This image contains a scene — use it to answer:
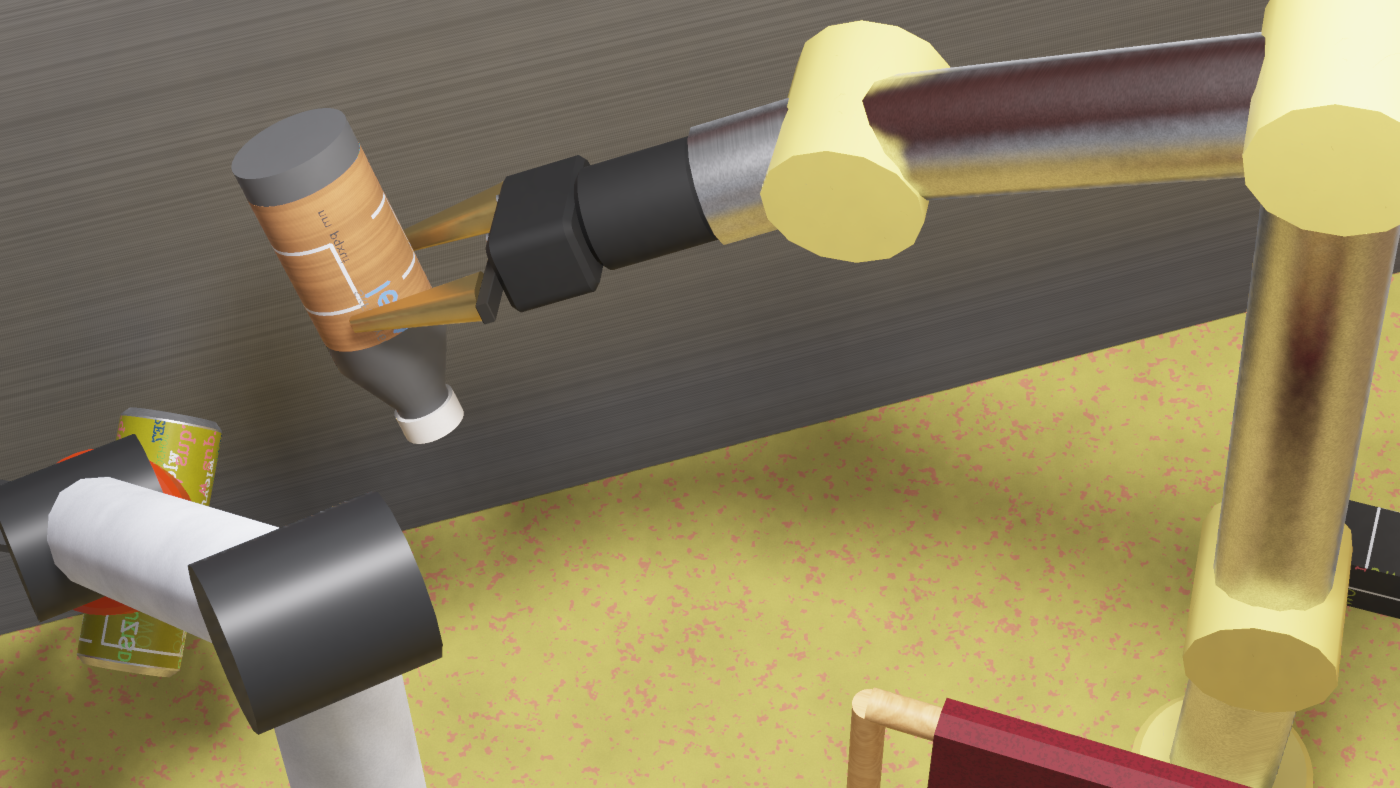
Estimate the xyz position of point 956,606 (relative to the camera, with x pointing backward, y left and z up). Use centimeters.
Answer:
(-158.2, -14.2, -11.7)

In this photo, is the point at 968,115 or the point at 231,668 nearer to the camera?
the point at 231,668

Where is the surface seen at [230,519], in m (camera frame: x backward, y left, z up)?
(-0.992, 0.163, -0.043)

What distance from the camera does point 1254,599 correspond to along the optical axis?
4.293 feet

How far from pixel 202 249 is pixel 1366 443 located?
0.671 meters

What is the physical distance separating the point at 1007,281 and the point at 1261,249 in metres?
0.553

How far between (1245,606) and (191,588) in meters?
0.549

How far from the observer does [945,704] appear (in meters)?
1.207

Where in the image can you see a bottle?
[348, 262]

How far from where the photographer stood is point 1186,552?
5.255 ft

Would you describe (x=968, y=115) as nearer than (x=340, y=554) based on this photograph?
No

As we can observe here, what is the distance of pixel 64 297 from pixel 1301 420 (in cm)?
63.2

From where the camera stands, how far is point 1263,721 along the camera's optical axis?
4.565ft

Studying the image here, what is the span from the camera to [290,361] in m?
1.548

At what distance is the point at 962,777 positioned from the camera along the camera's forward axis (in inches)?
47.96

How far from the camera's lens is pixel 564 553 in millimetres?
1605

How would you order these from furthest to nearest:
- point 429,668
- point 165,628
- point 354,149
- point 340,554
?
point 429,668, point 165,628, point 354,149, point 340,554

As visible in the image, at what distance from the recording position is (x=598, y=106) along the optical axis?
146.4 cm
